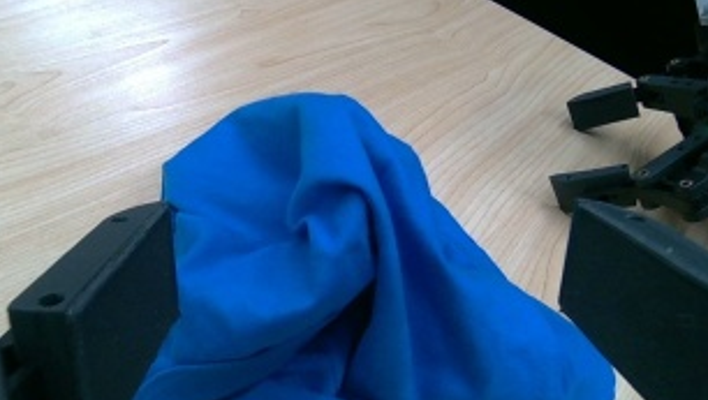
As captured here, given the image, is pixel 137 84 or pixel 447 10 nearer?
pixel 137 84

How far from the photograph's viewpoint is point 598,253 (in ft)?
0.297

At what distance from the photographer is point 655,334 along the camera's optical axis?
0.259 ft

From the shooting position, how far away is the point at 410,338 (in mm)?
167

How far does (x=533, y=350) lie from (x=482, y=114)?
0.218 metres

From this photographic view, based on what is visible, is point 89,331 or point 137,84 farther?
point 137,84

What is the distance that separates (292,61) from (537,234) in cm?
19.0

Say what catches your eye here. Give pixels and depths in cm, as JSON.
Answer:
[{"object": "cloth", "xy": [345, 292], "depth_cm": 14.7}]

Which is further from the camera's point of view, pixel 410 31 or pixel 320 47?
pixel 410 31

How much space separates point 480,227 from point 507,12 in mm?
294

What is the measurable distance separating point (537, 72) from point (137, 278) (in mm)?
400

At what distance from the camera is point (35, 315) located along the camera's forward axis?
0.196 feet

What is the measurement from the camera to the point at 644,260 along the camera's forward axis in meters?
0.081

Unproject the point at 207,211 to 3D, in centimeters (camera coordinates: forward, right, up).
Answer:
(18.1, -5.4, -0.4)

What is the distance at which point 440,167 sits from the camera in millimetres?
301

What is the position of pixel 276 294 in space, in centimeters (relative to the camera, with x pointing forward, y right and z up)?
(14.6, -2.3, -2.8)

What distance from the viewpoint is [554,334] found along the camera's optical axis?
17.5cm

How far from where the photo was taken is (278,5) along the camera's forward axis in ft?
1.270
